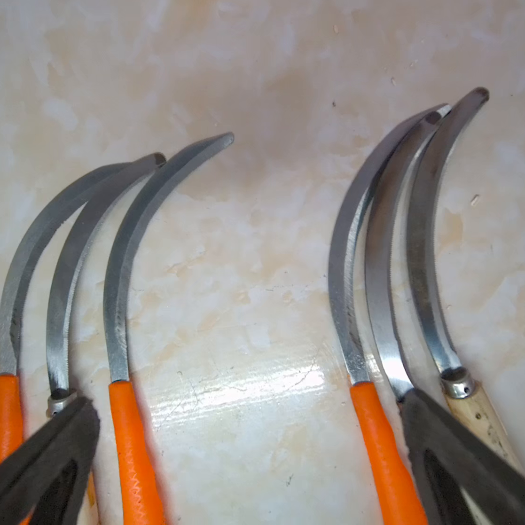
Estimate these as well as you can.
Query: To carry the wooden handle at (472,410) over to the orange handle at (143,508), should the arm head toward the right side of the frame?
Result: No.
Query: Would an arrow drawn from the gripper pointing toward the wooden handle at (472,410) aim to the right or left?
Result: Right.
Query: Measuring x from the photo's centre, increasing to the left, is the orange handle at (143,508)'s horizontal error negative or positive?
Result: Positive.
